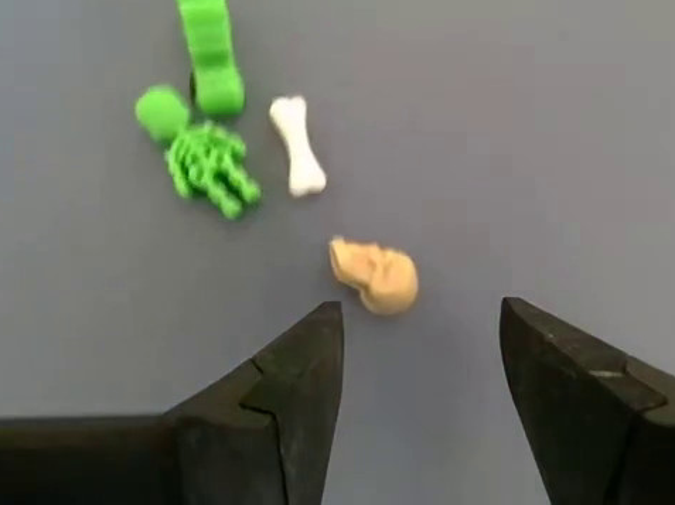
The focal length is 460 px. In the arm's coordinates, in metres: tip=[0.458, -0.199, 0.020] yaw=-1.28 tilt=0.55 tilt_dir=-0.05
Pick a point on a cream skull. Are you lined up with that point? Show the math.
Cream skull: at (375, 276)
Where the gripper would land: (400, 328)
Offset right in the image ~ -0.010 m
Offset up in the image ~ 0.012 m
Image right, in the arm's axes = (cos(yaw), sin(yaw)) = (cos(-1.28), sin(-1.28)) = (0.287, -0.958)
Image up, in the arm's axes = (-sin(yaw), cos(yaw)) = (0.958, 0.287)
Move = offset right * image right + offset up * image up = -0.010 * (0.287, -0.958) + 0.012 * (0.958, 0.287) = (0.009, 0.013) m
New position = tip + move = (0.458, -0.199) + (0.009, 0.013) = (0.467, -0.186) m
Length of the move = sqrt(0.009**2 + 0.013**2) = 0.016 m
Lined up (within 0.02 m)? 0.016 < 0.02, so yes
